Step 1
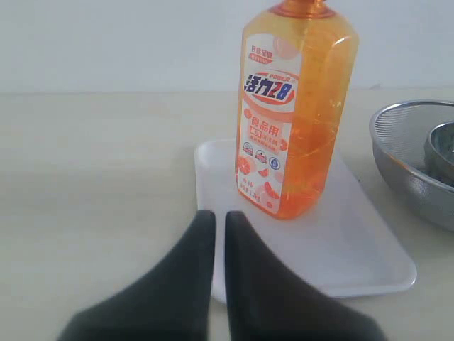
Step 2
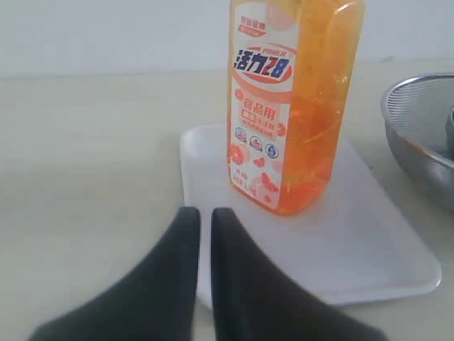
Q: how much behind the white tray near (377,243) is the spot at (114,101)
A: ~21.6 centimetres
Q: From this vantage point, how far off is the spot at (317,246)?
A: ~35.9 centimetres
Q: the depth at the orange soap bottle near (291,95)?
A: ~30.5 centimetres
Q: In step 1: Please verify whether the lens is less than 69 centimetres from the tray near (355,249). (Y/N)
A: Y
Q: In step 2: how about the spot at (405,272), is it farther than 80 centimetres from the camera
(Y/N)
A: N
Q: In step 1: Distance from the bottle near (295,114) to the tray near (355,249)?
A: ~15.2 centimetres
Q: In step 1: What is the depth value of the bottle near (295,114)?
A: ~30.6 centimetres
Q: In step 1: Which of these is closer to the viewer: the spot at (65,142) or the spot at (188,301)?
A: The spot at (188,301)
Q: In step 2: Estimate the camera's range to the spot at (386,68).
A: ~66.4 centimetres
